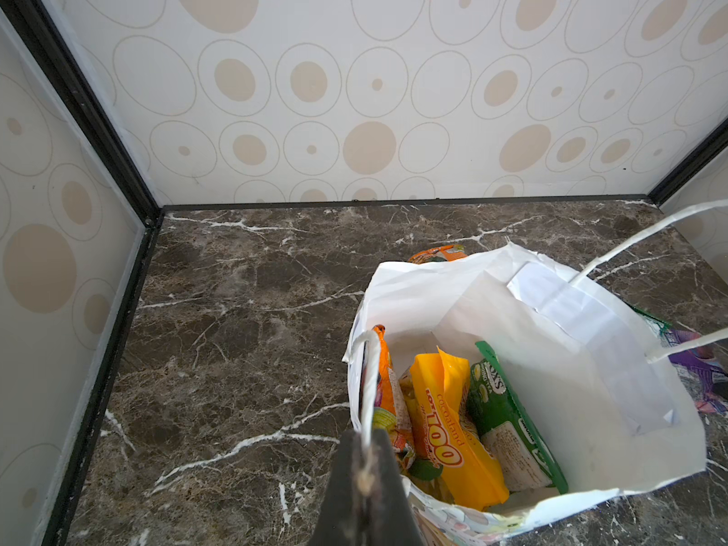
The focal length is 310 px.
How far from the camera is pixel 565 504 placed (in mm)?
170

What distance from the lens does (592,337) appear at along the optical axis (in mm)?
251

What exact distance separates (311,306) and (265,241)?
15.7 centimetres

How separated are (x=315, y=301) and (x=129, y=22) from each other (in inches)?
17.08

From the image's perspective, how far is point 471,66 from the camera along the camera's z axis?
0.506 meters

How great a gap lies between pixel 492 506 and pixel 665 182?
0.919 metres

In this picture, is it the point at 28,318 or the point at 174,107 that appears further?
the point at 174,107

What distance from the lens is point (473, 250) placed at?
0.608 meters

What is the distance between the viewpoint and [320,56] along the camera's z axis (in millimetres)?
464

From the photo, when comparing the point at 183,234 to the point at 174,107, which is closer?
the point at 174,107

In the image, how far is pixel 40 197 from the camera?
39.0 cm

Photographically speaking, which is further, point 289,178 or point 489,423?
point 289,178

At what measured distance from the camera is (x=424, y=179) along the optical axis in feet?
2.207

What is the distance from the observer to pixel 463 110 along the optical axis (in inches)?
22.25

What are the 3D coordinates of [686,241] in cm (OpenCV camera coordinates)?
(72.0, -6.5, 68.2)

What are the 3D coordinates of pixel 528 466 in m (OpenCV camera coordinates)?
(0.142, 0.156, 0.264)

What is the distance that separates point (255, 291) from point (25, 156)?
31.5 cm
